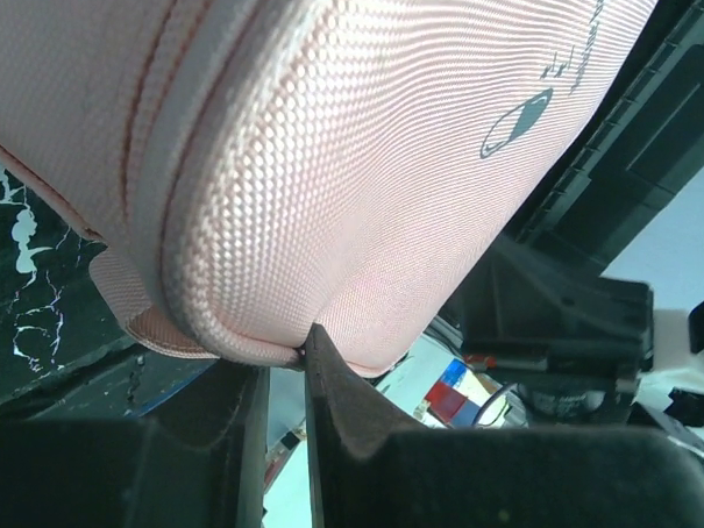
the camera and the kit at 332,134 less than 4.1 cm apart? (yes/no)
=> No.
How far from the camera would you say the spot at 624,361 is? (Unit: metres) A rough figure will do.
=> 0.29 m.
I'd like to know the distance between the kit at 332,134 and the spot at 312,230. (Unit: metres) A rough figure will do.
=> 0.02 m.
